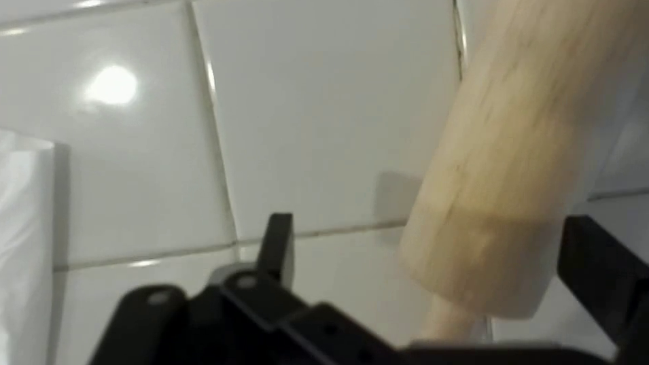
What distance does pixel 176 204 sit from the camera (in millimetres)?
231

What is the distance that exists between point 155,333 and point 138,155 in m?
0.14

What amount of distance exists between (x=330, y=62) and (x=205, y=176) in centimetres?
7.6

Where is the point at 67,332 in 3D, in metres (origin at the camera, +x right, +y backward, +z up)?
(-0.124, -0.246, -0.073)

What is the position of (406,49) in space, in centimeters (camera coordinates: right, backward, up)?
(3.5, -21.2, 5.7)

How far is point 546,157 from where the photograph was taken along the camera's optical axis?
0.16 m

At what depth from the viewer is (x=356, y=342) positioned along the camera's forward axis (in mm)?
88

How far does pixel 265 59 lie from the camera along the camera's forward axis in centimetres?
21.6

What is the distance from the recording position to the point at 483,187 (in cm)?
16.2

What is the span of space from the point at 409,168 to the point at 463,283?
6.8cm

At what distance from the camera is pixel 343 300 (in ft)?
0.77

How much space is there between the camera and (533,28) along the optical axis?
0.496ft

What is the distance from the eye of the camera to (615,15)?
14.5 centimetres

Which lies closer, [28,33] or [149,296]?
[149,296]

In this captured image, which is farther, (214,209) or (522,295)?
(214,209)

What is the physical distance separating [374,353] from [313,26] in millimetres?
159

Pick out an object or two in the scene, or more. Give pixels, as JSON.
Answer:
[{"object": "rolling pin", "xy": [531, 122]}]

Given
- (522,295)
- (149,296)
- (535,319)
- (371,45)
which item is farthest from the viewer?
(535,319)
